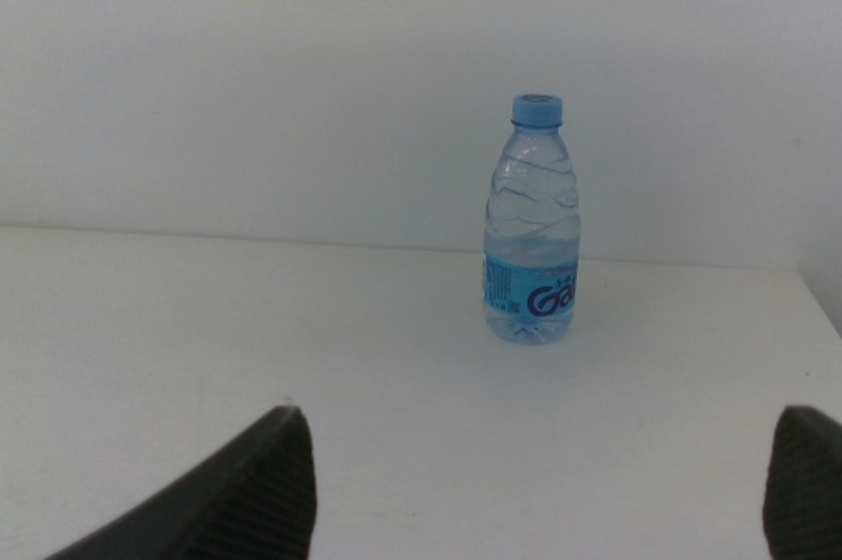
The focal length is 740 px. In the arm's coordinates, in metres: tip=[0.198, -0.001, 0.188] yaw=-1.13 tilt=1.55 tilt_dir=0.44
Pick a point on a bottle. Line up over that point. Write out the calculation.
Bottle: at (536, 223)
Going straight down, the gripper lands: below the image
Offset right in the image ≈ 0.017 m
Offset up in the image ≈ 0.361 m
Image right, in the arm's axes = (cos(yaw), sin(yaw)) = (cos(-1.13), sin(-1.13)) = (0.427, -0.904)
Image up, in the arm's axes = (-sin(yaw), cos(yaw)) = (0.904, 0.427)
Move = offset right * image right + offset up * image up = 0.017 * (0.427, -0.904) + 0.361 * (0.904, 0.427) = (0.334, 0.139) m
Goal = tip + move = (0.198, -0.001) + (0.334, 0.139) = (0.532, 0.138) m
Distance to move = sqrt(0.334^2 + 0.139^2) = 0.362 m
Lined up before moving (within 0.02 m)? 0.362 >= 0.02, so no
